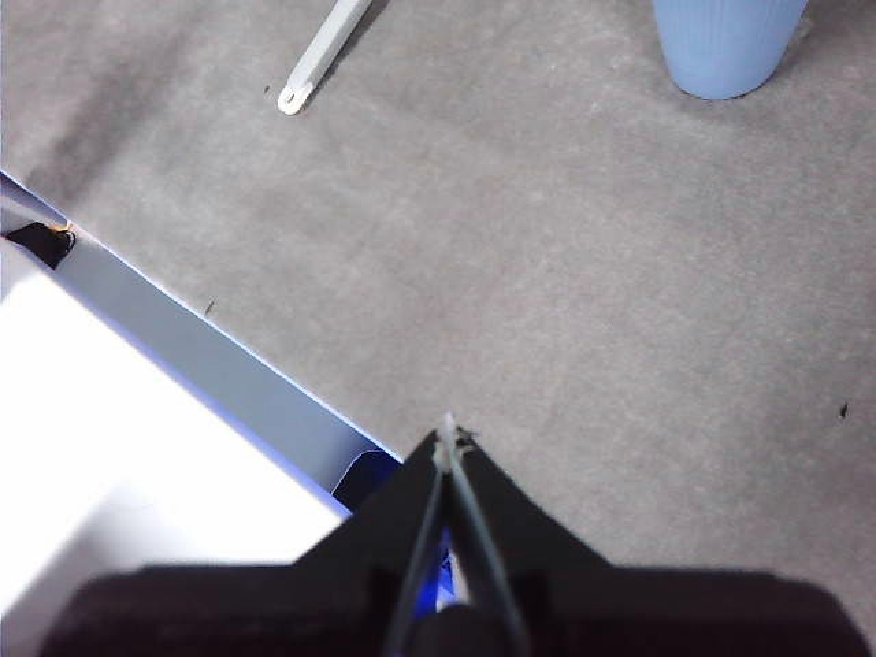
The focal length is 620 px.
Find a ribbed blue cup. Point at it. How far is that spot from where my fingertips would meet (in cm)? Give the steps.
Where the fingertips would meet: pixel (448, 445), depth ≈ 13.4 cm
Ribbed blue cup: pixel (726, 47), depth ≈ 26.1 cm
Ahead = object depth − fingertip depth = 26.1 − 13.4 = 12.7 cm
Right of the fingertips ≈ 11.7 cm
Down from the fingertips ≈ -14.4 cm
Distance = √(ahead² + right² + down²) = √(12.7² + 11.7² + (-14.4)²) = 22.5 cm
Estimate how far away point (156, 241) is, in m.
0.424
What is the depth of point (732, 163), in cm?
31.3
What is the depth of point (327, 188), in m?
0.390
